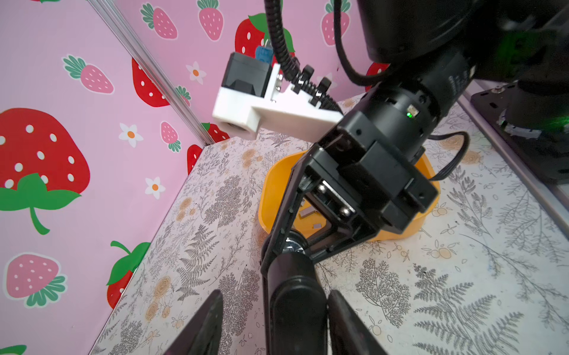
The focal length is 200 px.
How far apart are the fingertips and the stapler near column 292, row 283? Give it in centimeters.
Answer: 1.4 centimetres
